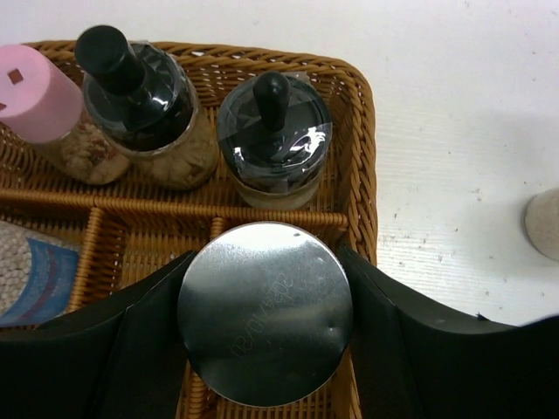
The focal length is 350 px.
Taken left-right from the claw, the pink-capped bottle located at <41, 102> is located 12.7 cm left.
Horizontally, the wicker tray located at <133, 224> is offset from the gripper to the left.
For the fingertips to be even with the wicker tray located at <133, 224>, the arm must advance 8.4 cm.
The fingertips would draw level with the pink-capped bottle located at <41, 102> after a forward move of 8.8 cm.
